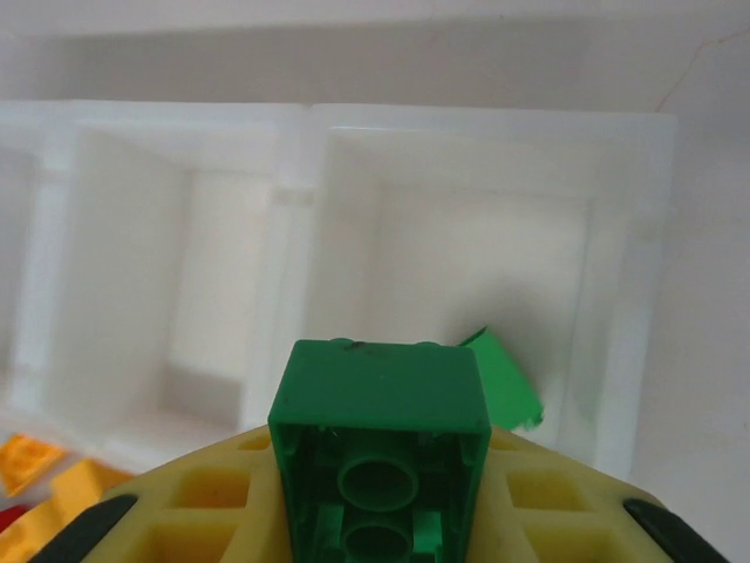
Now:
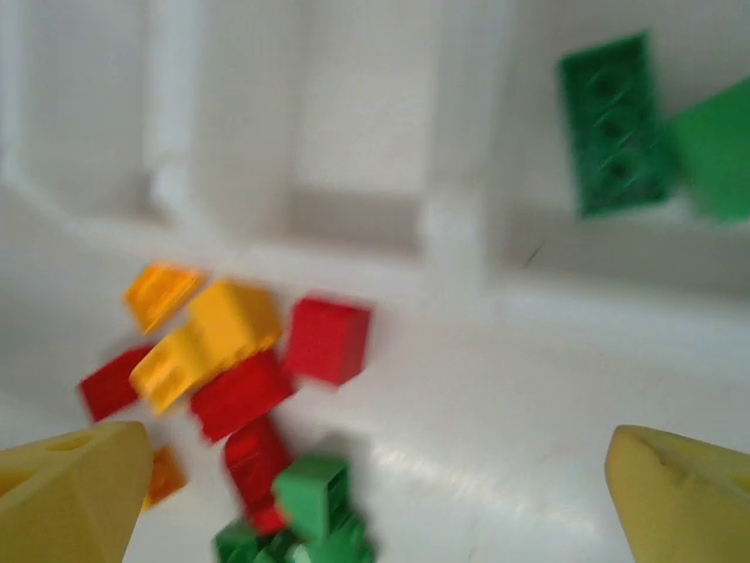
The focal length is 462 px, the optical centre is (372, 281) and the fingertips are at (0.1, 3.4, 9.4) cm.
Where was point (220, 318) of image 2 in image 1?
[81, 502]
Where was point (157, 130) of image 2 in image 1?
[17, 344]
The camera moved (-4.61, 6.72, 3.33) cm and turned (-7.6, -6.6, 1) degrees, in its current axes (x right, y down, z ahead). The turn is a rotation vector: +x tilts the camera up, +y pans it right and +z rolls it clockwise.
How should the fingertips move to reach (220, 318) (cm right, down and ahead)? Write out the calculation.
In image 1: (81, 502)
Lens distortion: small
With the camera's turn undone = (81, 502) rotated by (7.6, 6.6, -1) degrees = (166, 424)
Shift in y = 424 - 318 = 106 px
Pixels from centre = 424 - 281 = 143 px
Depth = (focal length * move down - pixels from centre * move ahead) / shift = (462 * 6.72 - 143 * 3.33) / 106 = (3104.64 - 476.19) / 106 = 2628.45 / 106 = 24.8 cm
Right of the camera = (x - centre x) * depth / focal length = (220 - 372) * 24.8 / 462 = -8.2 cm
Down from the camera = (y - centre y) * depth / focal length = (318 - 281) * 24.8 / 462 = 2.0 cm
From the fingertips = (right, down, depth) - fingertips = (-8.2, 2.0, 24.8) - (0.1, 3.4, 9.4) = (-8.3, -1.4, 15.4) cm
If I closed now, would that point be between the fingertips? no
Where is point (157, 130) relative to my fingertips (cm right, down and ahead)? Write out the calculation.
In image 1: (17, 344)
Lens distortion: small
With the camera's turn undone = (17, 344) rotated by (7.6, 6.6, -1) degrees = (98, 285)
Shift in y = 285 - 130 = 155 px
Pixels from centre = 285 - 281 = 4 px
Depth = (focal length * move down - pixels from centre * move ahead) / shift = (462 * 6.72 - 4 * 3.33) / 155 = (3104.64 - 13.32) / 155 = 3091.32 / 155 = 19.9 cm
Right of the camera ≈ -9.4 cm
Down from the camera ≈ -6.6 cm
From the fingertips = (right, down, depth) - fingertips = (-9.4, -6.6, 19.9) - (0.1, 3.4, 9.4) = (-9.5, -10.0, 10.5) cm
If I closed now, would that point be between the fingertips? no
